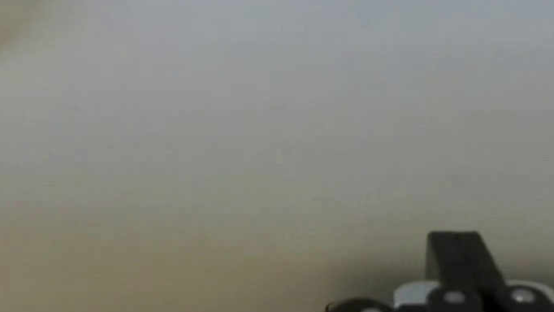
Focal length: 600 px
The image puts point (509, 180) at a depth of 24 cm.
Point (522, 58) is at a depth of 22 cm.
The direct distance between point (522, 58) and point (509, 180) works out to 6 cm.
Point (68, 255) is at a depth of 30 cm.
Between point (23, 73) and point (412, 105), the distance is 15 cm.
